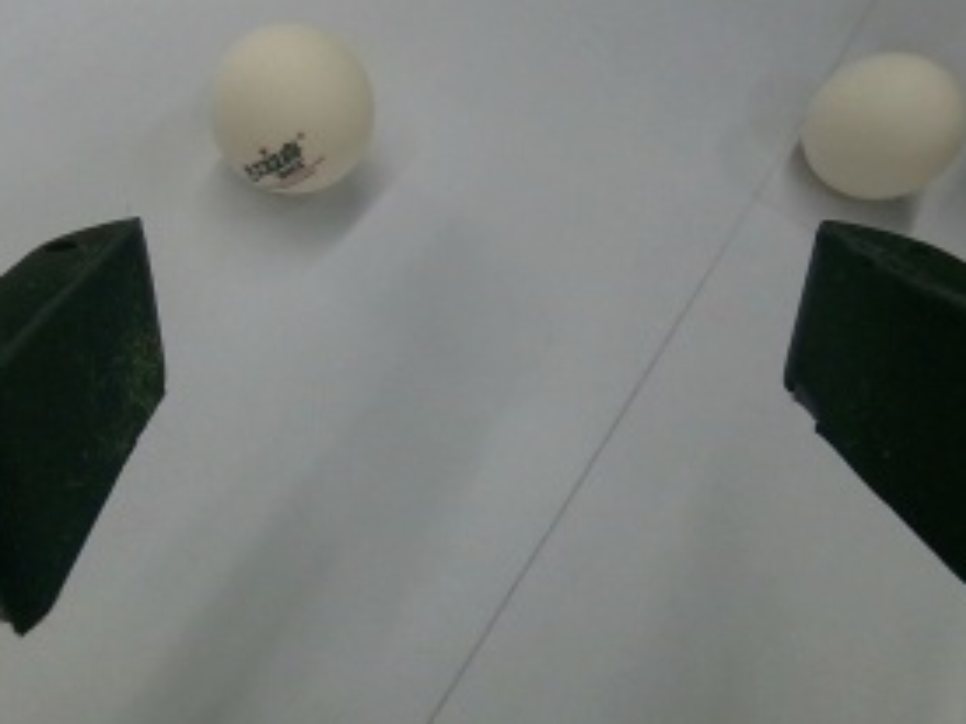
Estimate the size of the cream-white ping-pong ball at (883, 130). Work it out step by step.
Actual size ≈ 3.8 cm
Edges: (883, 54), (883, 197)
Size in the image = 197 − 54 = 143 px
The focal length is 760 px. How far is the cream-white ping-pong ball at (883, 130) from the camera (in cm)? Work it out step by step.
Depth = focal length × actual size / size in the image = 760 × 3.8 / 143 = 20.2 cm
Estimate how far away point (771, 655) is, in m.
0.158
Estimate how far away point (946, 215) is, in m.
0.230
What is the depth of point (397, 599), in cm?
15.2
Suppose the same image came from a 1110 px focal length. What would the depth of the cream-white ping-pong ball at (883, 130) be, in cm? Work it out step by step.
Depth = focal length × actual size / size in the image = 1110 × 3.8 / 143 = 29.5 cm
